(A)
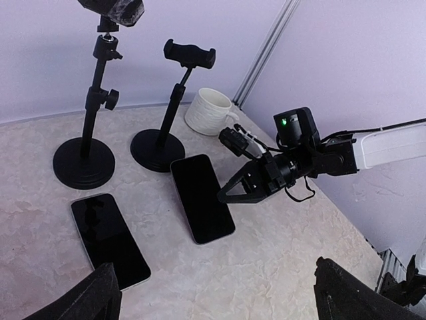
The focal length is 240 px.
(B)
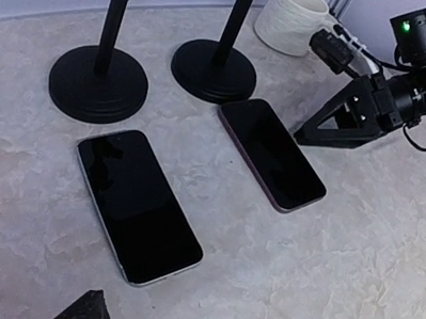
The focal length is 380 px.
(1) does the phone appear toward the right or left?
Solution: left
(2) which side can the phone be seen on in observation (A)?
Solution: left
